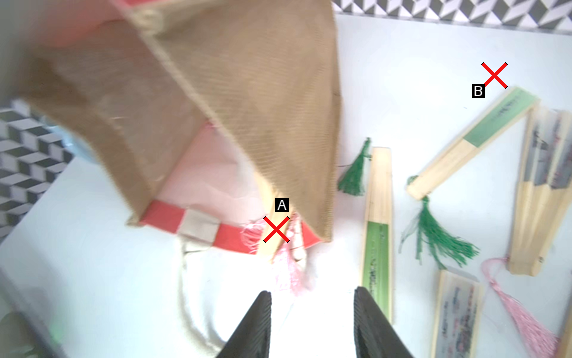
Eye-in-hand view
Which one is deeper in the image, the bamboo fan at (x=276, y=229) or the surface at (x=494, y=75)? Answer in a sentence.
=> Seen from the camera, of the surface at (x=494, y=75) and the bamboo fan at (x=276, y=229) the further one is the surface at (x=494, y=75).
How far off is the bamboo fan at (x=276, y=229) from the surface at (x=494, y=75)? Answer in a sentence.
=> Taking depth into account, the surface at (x=494, y=75) and the bamboo fan at (x=276, y=229) are 411 millimetres apart.
